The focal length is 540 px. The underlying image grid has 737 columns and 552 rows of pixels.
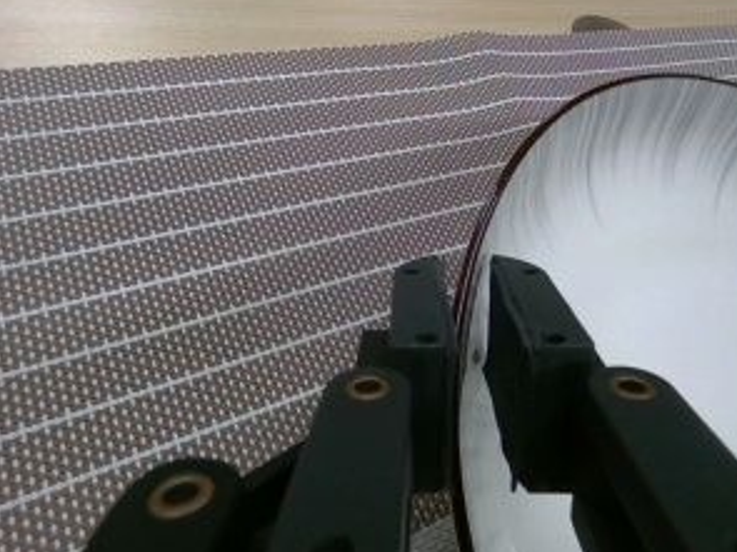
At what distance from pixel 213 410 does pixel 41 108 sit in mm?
98

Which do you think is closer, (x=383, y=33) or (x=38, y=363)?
(x=38, y=363)

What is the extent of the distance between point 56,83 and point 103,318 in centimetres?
7.6

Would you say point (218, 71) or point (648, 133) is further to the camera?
point (218, 71)

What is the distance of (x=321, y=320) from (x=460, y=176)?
7.2cm

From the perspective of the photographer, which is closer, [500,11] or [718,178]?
[718,178]

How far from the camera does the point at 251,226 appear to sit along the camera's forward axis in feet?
0.50

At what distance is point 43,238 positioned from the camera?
0.14 m

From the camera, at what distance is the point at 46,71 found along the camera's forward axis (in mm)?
162

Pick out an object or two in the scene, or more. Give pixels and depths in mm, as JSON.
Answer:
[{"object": "placemat", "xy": [148, 218], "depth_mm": 146}]

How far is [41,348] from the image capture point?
0.408ft

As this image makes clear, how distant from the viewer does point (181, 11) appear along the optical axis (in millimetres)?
188

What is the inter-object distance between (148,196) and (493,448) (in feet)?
0.36

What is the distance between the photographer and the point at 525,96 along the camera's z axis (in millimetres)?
209

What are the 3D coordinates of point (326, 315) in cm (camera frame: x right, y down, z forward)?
(-1.1, 1.0, 14.2)

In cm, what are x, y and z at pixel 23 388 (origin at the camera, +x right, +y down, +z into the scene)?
(-7.1, 2.3, 12.0)

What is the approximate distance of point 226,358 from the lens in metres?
0.13

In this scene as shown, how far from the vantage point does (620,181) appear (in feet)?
0.51
